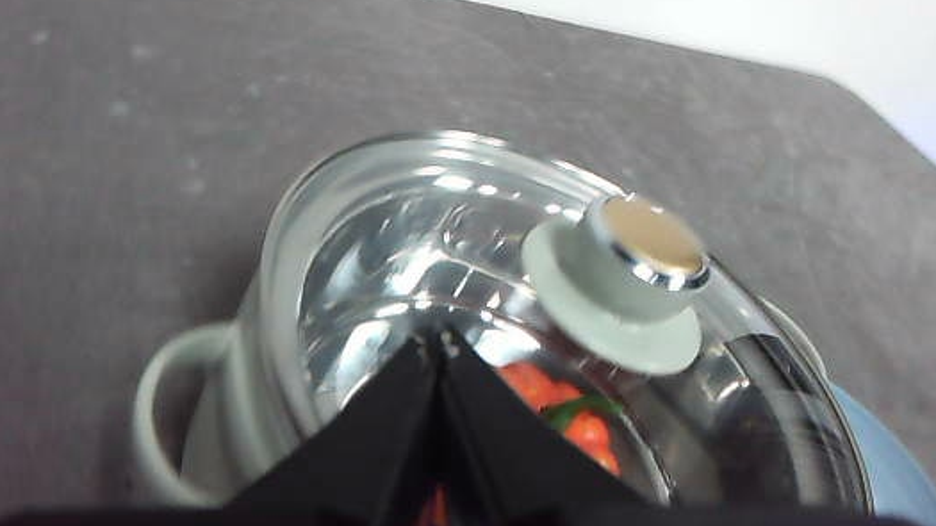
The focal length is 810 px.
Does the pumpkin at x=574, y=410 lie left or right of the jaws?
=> right
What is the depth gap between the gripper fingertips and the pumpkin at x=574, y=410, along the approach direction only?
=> roughly 17.6cm
